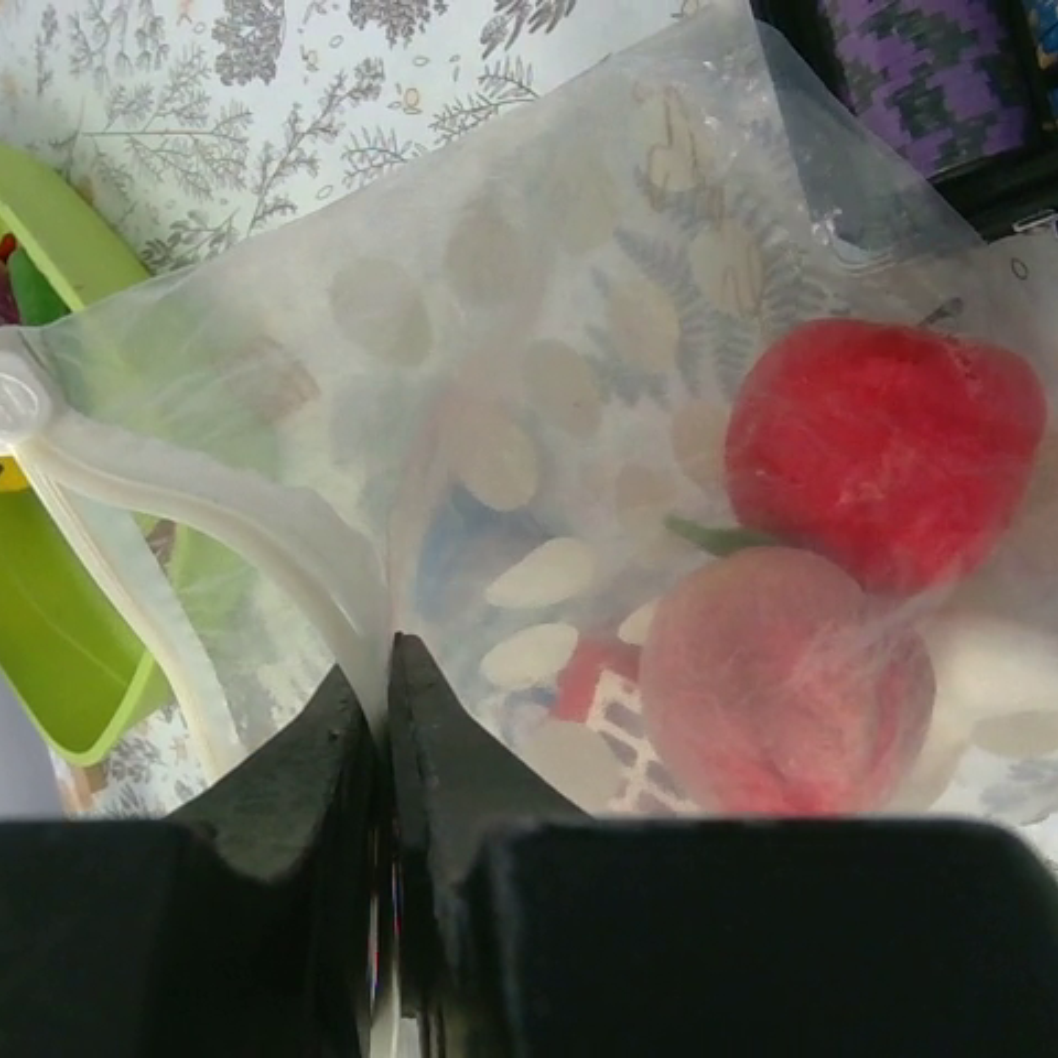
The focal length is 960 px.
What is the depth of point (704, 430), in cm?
26.2
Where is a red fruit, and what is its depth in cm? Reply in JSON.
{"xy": [887, 424], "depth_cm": 23.7}
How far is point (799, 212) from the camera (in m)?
0.265
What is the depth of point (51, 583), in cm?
66.6
